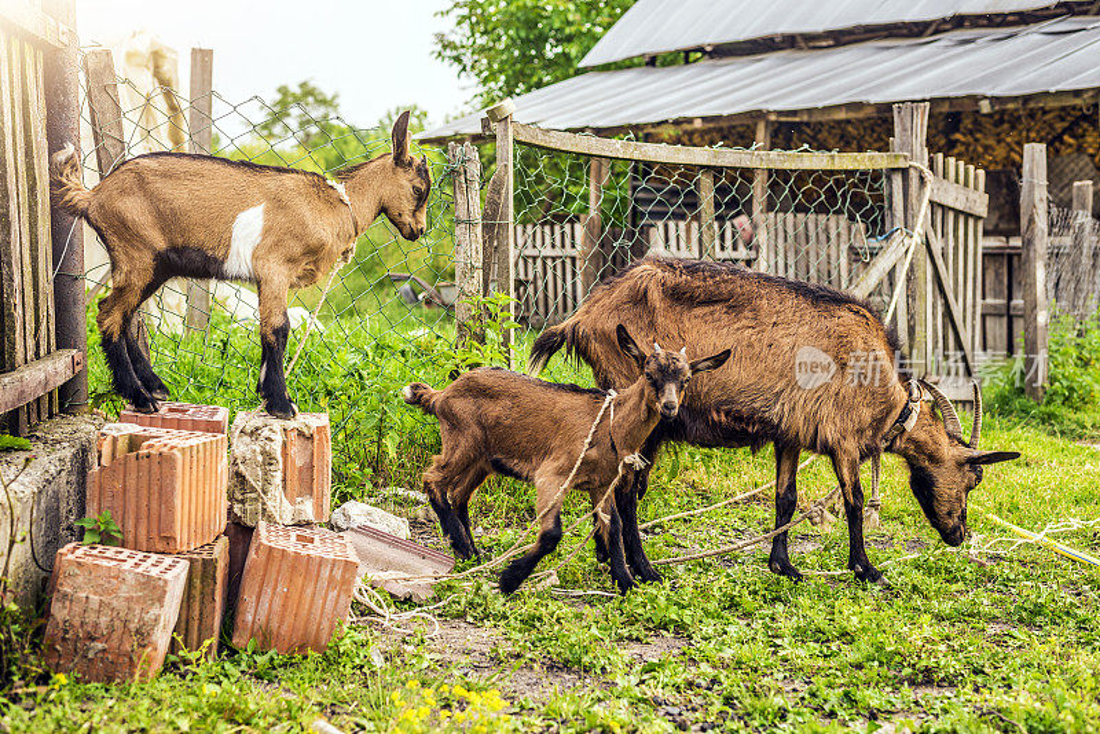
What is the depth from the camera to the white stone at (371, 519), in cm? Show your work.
Opposite edges: (331, 514), (408, 525)
Actual span across the line of sight ≈ 39.1 cm
Apparent span = √((408 - 331)² + (525 - 514)²) = 78 px
Focal length ≈ 1020 px
Distance = focal length · actual span / apparent span = 1020 · 39.1 / 78 = 511.3 cm
